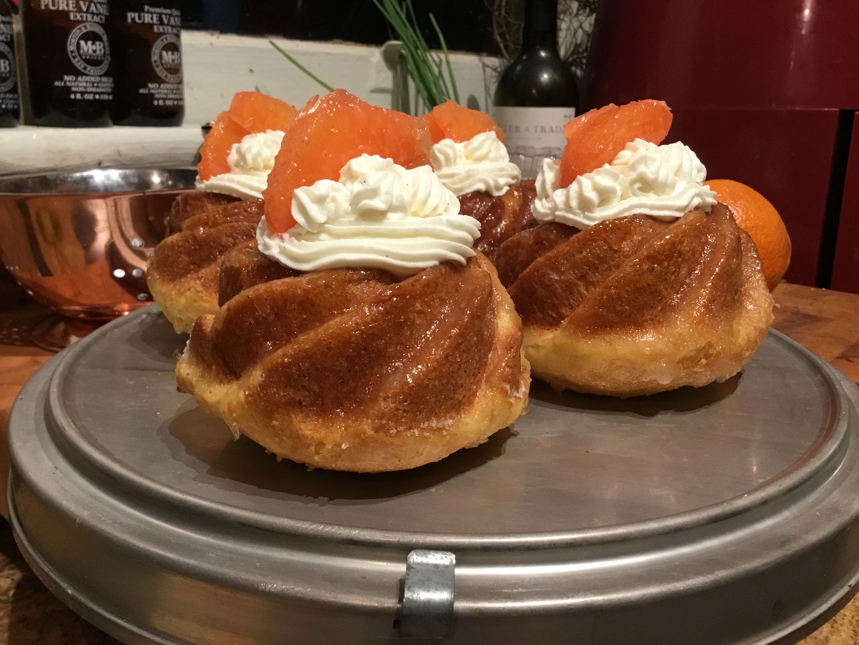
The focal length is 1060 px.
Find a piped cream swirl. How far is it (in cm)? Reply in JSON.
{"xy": [374, 222], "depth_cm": 30.5}
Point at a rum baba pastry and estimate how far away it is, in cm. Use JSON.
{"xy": [359, 309], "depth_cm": 29.3}
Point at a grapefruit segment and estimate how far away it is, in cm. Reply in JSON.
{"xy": [337, 146], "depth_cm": 31.2}
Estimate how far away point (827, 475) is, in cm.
29.3
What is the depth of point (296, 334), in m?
0.301
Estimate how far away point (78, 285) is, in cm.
44.6
